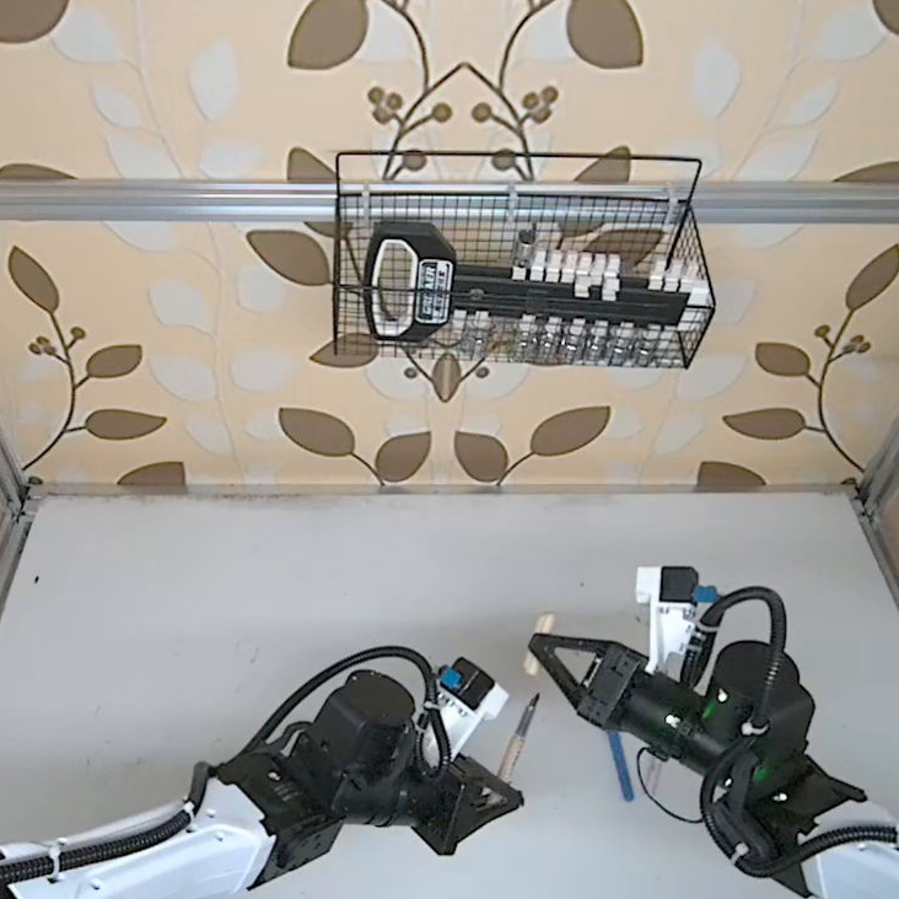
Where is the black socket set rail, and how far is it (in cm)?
(556, 303), 83.5 cm
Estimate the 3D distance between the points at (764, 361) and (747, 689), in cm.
61.9
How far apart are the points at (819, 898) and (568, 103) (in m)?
0.73
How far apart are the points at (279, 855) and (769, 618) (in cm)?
36.7
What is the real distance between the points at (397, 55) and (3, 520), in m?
0.80
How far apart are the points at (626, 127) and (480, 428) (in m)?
0.40
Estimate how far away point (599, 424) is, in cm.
117.7
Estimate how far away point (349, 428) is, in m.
1.19
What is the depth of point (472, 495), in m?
1.24
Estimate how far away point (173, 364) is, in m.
1.11
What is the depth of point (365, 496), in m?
1.24
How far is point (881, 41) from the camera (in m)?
0.83
